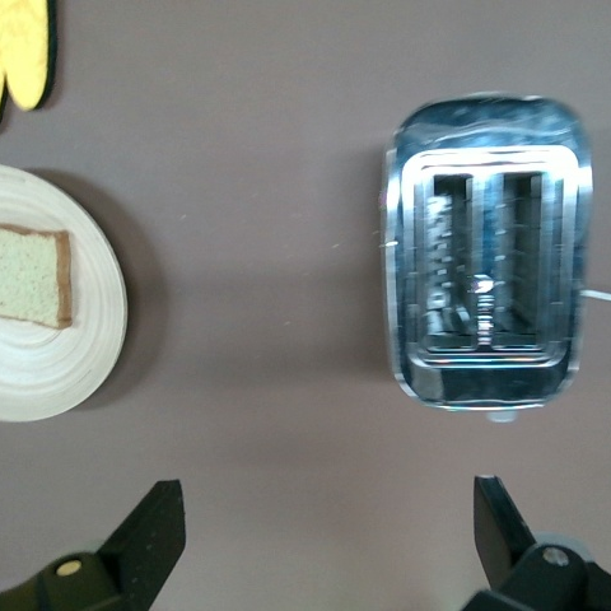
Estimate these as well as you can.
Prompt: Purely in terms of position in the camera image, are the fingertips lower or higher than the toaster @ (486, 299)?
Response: Lower.

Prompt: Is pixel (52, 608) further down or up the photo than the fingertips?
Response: Down.

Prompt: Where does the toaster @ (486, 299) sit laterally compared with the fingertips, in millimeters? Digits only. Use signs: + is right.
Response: +111

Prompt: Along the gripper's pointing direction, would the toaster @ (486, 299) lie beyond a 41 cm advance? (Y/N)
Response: N.

